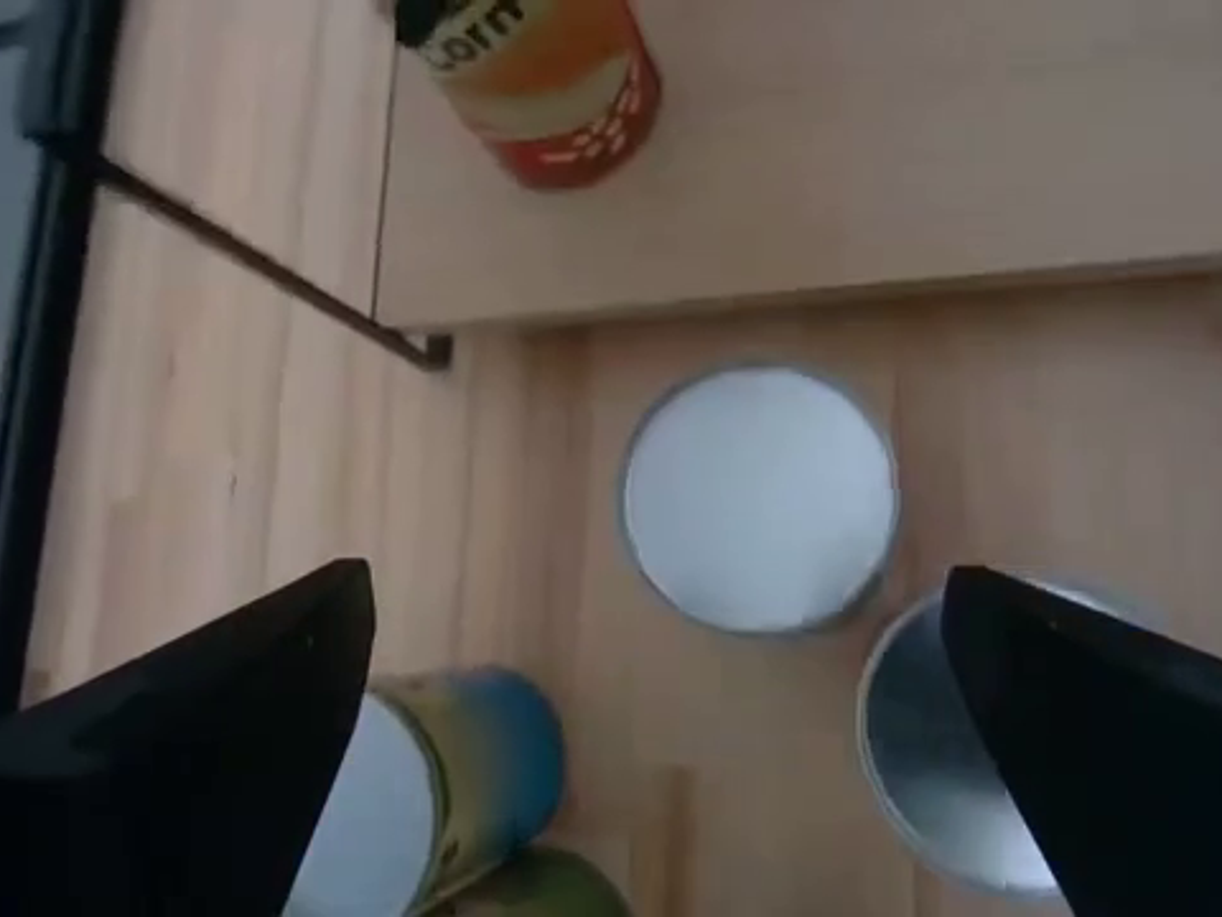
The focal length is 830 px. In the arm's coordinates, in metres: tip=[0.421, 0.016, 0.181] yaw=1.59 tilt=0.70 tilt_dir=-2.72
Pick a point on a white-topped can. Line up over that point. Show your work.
White-topped can: pixel (759, 497)
Spot straight below the gripper: (808, 672)
Offset right in the picture ~ 0.000 m
Offset up in the picture ~ 0.036 m
Picture right, in the arm's axes = (cos(yaw), sin(yaw)) = (cos(1.59), sin(1.59)) = (-0.019, 1.000)
Picture up, in the arm's axes = (-sin(yaw), cos(yaw)) = (-1.000, -0.019)
Move = offset right * picture right + offset up * picture up = 0.000 * (-0.019, 1.000) + 0.036 * (-1.000, -0.019) = (-0.036, -0.001) m
Target = tip + move = (0.421, 0.016) + (-0.036, -0.001) = (0.385, 0.015) m
Length of the move = sqrt((-0.036)**2 + (-0.001)**2) = 0.036 m
Already lined up (within 0.02 m)? 0.036 >= 0.02, so no
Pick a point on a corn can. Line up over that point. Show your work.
Corn can: pixel (543, 75)
Spot straight below the gripper: (808, 672)
Offset right in the picture ~ -0.049 m
Offset up in the picture ~ 0.153 m
Picture right, in the arm's axes = (cos(yaw), sin(yaw)) = (cos(1.59), sin(1.59)) = (-0.019, 1.000)
Picture up, in the arm's axes = (-sin(yaw), cos(yaw)) = (-1.000, -0.019)
Move = offset right * picture right + offset up * picture up = -0.049 * (-0.019, 1.000) + 0.153 * (-1.000, -0.019) = (-0.152, -0.052) m
Target = tip + move = (0.421, 0.016) + (-0.152, -0.052) = (0.269, -0.036) m
Length of the move = sqrt((-0.152)**2 + (-0.052)**2) = 0.161 m
Already lined up (within 0.02 m)? 0.161 >= 0.02, so no
